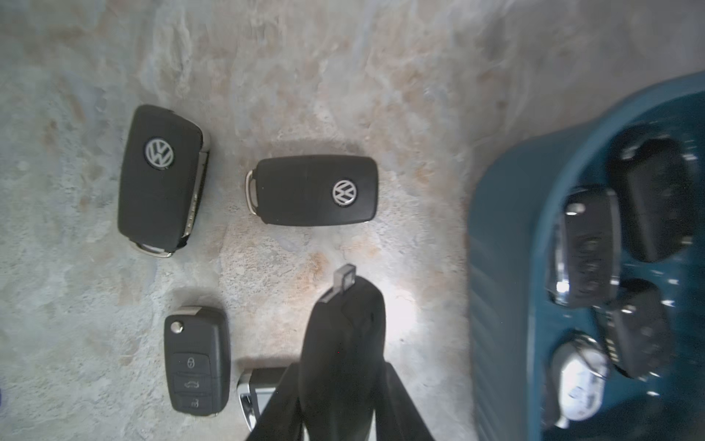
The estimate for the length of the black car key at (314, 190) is 7.0 centimetres.
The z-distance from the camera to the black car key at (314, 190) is 12.0 centimetres.
